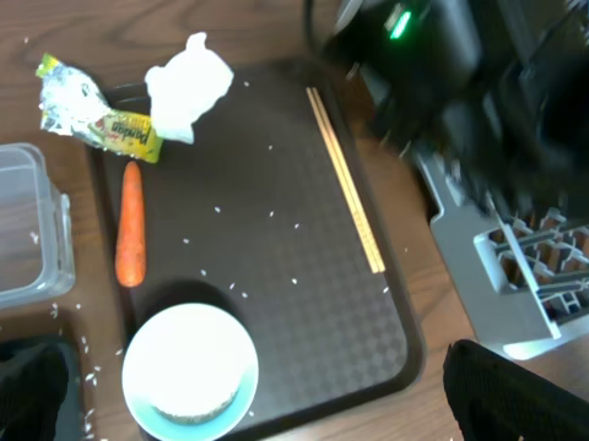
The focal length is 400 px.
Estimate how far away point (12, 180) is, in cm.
38.9
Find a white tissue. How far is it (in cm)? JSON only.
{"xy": [189, 83], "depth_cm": 45.7}
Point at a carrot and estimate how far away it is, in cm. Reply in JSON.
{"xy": [129, 255], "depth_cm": 39.3}
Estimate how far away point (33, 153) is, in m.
0.343
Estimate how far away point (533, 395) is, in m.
0.067
